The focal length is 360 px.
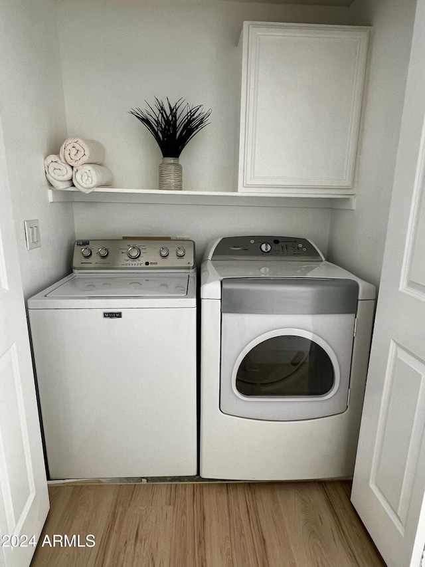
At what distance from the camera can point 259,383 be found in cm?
152

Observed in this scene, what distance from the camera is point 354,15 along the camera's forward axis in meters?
1.79

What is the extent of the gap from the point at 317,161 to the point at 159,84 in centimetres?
94

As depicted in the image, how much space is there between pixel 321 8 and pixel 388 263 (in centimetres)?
151

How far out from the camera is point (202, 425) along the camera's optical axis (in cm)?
154

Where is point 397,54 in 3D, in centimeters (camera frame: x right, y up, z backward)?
(73, 91, -142)

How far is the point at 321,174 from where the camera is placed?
1731mm

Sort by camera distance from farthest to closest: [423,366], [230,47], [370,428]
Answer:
[230,47] → [370,428] → [423,366]

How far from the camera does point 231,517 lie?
146 centimetres

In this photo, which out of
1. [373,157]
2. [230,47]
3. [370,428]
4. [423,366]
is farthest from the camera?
[230,47]

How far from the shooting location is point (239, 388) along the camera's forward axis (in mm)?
1506

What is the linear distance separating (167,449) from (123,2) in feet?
7.14

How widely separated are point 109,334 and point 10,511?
627 millimetres

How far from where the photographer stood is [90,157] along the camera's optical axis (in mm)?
1672

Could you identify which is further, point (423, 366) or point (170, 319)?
point (170, 319)

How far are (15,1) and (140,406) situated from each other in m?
1.70

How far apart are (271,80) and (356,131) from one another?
0.46 meters

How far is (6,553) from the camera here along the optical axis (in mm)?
1029

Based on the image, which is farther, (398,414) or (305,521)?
(305,521)

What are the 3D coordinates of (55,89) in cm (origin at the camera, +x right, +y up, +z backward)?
(-78, 97, -178)

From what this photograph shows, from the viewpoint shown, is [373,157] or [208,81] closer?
[373,157]

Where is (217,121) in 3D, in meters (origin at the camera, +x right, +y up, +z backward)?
(0.03, 0.89, -1.98)

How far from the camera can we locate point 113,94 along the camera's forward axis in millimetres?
1911
